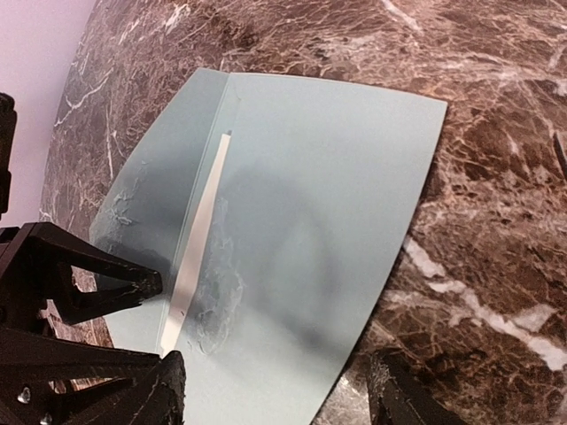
Shift needed to aim at the pale teal envelope, excluding any forward motion? Round it. Answer in a sentence.
Answer: Move 2 centimeters to the right and 6 centimeters up to align with the pale teal envelope.
how far do the fingers have to go forward to get to the pale teal envelope
Round it. Tell me briefly.
Answer: Roughly 5 centimeters.
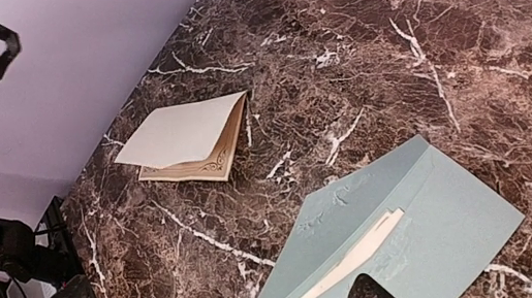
how far do the fingers have to go forward to get to the envelope at <446, 224>
Round it. Tell me briefly.
Answer: Roughly 12 centimeters.
